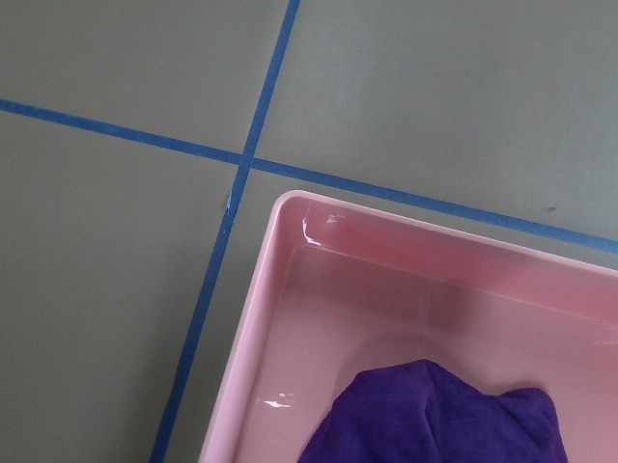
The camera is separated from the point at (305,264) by 14.1 in.
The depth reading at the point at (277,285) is 13.3 in.
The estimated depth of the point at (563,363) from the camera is 13.4 in.
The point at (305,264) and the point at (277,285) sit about 1.2 in from each other.
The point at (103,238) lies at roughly 14.4 in from the camera.
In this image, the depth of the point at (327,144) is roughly 15.2 in.
